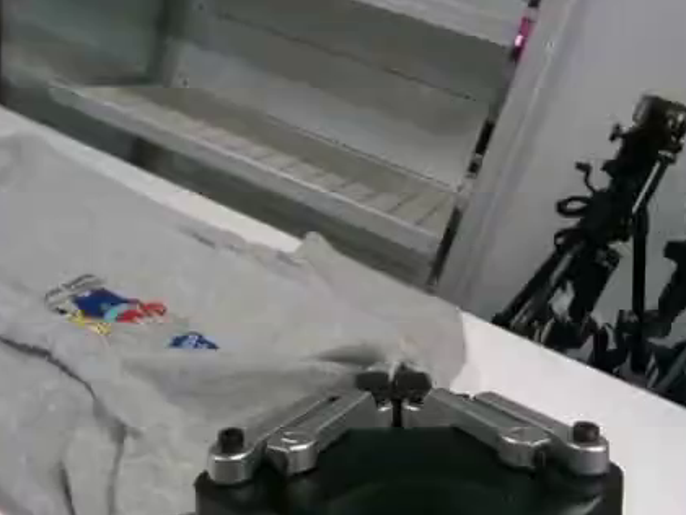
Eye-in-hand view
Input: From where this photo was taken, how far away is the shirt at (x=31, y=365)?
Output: Roughly 324 mm.
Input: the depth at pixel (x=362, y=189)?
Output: Roughly 1086 mm.
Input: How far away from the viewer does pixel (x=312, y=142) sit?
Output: Roughly 1316 mm.
